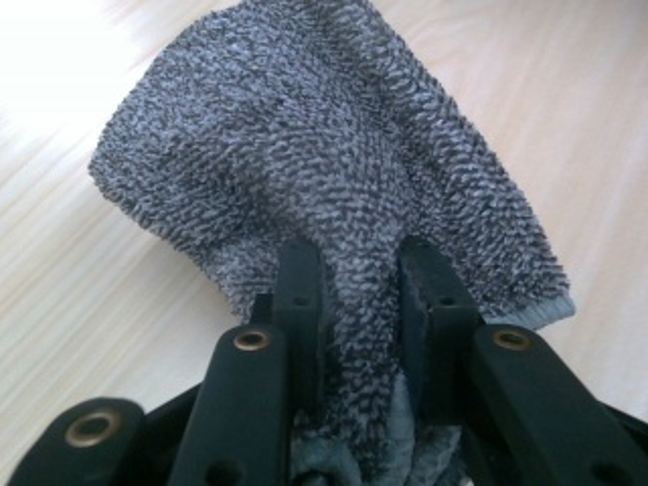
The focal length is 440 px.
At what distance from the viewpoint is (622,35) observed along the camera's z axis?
233mm

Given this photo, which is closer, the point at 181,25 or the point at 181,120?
the point at 181,120

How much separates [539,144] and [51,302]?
0.712 feet

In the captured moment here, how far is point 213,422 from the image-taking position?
0.174 feet

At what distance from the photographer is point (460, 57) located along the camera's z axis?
225 mm

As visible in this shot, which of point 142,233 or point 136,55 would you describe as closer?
point 142,233

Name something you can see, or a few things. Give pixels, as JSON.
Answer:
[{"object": "cloth", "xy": [331, 160]}]

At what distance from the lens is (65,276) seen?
0.172m

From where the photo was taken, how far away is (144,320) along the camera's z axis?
0.164 meters

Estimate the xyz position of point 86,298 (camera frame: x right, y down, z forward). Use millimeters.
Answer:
(-92, 22, 167)

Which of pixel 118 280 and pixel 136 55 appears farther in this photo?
pixel 136 55

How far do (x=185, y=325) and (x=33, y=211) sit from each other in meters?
0.088

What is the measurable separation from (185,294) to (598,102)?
0.209 m

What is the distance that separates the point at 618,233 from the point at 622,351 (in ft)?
0.162

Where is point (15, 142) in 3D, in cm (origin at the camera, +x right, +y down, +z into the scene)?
(-14.4, -4.7, 20.1)

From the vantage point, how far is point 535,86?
0.711ft

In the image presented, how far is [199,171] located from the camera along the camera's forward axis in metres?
0.097

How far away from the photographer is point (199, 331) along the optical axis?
0.532 ft
